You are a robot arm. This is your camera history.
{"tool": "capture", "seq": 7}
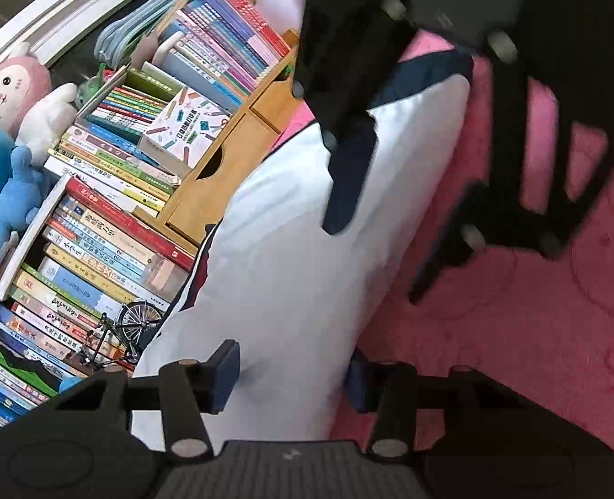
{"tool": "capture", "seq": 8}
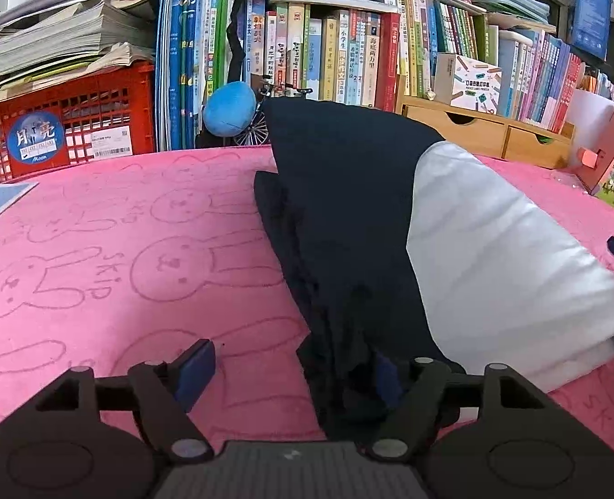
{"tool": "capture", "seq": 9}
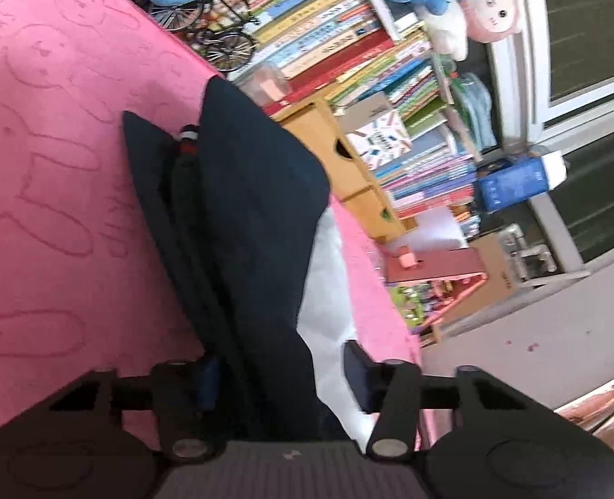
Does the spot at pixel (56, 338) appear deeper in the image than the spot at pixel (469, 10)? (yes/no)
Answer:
no
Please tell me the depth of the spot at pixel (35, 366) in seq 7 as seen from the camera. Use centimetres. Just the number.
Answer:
30.7
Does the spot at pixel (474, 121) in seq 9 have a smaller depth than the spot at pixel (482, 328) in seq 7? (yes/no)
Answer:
no
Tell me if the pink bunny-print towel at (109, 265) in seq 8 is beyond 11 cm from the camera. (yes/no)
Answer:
yes
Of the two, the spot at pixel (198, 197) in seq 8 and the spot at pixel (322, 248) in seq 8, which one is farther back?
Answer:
spot at pixel (198, 197) in seq 8
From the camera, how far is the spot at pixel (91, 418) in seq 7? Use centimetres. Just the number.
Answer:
5.8
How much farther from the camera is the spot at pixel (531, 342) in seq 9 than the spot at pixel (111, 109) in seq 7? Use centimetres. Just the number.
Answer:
27.7
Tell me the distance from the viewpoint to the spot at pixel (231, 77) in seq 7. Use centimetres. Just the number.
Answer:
53.2
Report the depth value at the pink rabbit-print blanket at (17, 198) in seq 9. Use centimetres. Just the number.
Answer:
11.1
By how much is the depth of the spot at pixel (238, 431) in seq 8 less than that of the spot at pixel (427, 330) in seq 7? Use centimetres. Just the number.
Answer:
2.1
